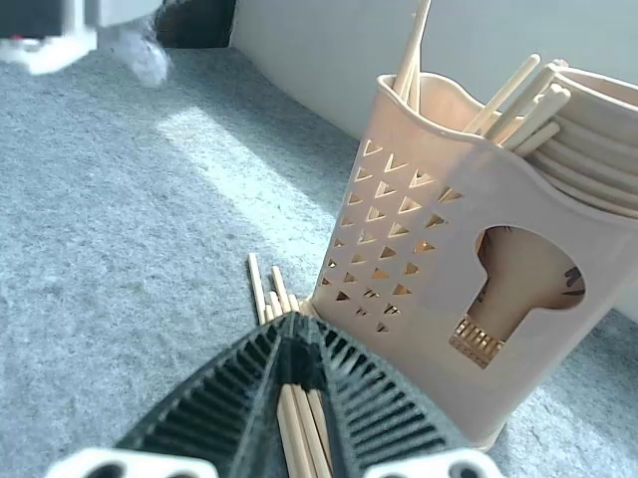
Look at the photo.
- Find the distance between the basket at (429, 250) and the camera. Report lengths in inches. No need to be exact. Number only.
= 9
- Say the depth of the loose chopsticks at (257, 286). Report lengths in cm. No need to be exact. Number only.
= 30
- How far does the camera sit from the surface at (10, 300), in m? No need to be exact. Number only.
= 0.25
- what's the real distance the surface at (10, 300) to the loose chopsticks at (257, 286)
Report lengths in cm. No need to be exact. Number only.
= 14
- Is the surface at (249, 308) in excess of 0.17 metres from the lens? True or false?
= True
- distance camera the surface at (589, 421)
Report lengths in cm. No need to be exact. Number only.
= 30
